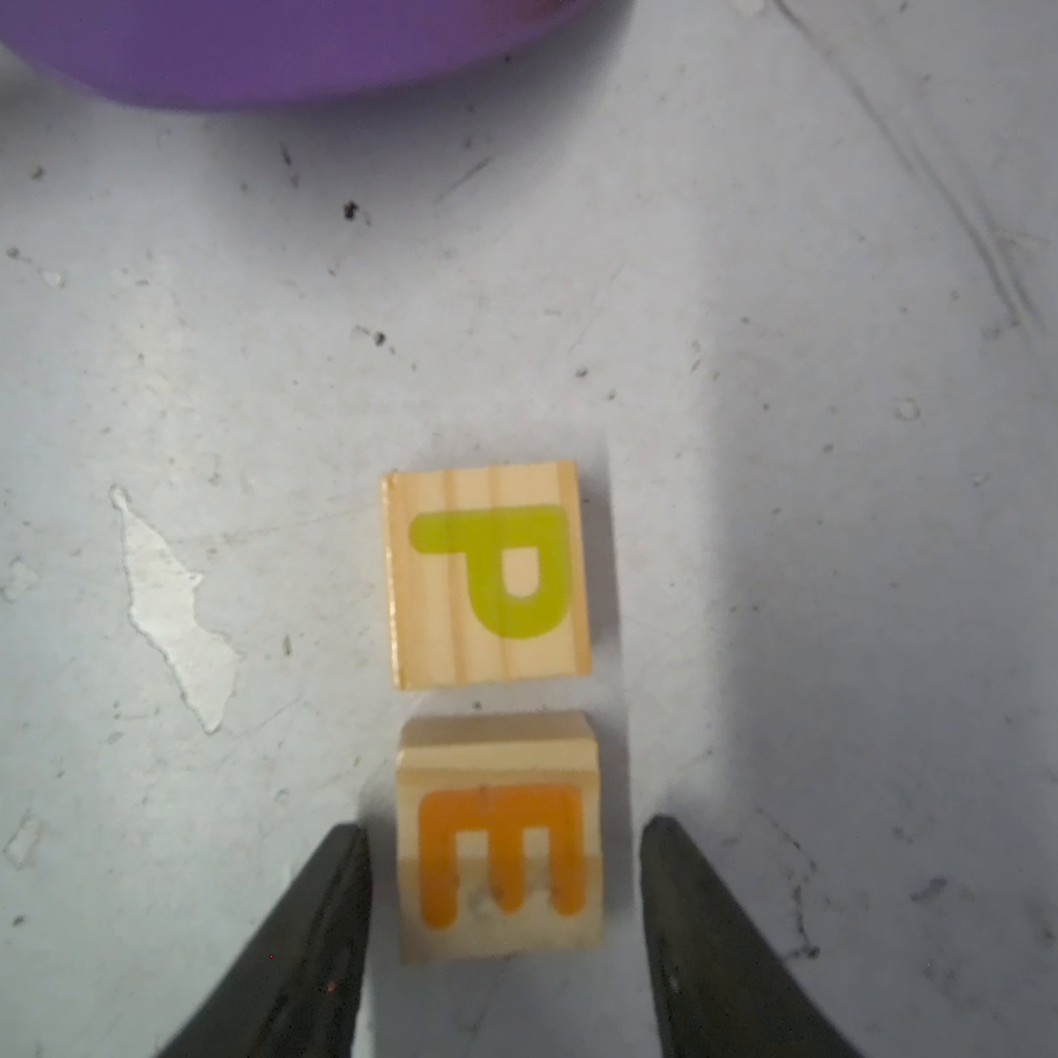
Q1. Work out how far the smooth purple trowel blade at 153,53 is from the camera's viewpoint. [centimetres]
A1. I'd estimate 7.2cm.

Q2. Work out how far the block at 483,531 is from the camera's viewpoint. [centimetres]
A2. I'd estimate 8.8cm.

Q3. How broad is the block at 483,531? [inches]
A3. Something like 1.1in.

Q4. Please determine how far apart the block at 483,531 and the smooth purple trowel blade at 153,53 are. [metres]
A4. Roughly 0.069m in a straight line.

